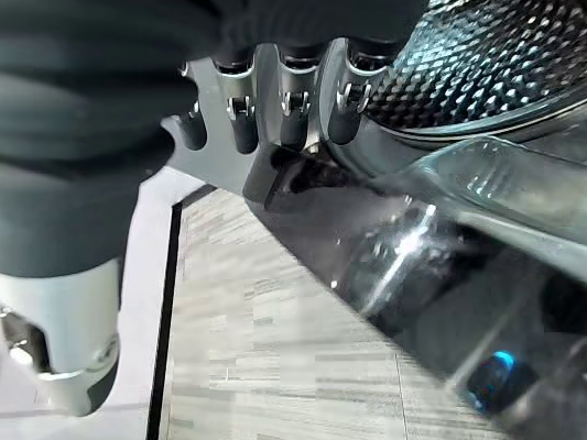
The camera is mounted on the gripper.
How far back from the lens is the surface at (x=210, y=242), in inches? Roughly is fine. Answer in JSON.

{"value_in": 47}

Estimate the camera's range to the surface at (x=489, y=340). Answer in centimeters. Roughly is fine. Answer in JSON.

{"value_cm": 10}

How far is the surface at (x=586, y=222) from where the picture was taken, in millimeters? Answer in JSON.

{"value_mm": 104}

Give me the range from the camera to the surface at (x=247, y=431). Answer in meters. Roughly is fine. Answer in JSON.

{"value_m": 0.83}

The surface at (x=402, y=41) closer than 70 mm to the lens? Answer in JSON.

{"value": false}

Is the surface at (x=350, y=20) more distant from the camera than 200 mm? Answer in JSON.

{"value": false}

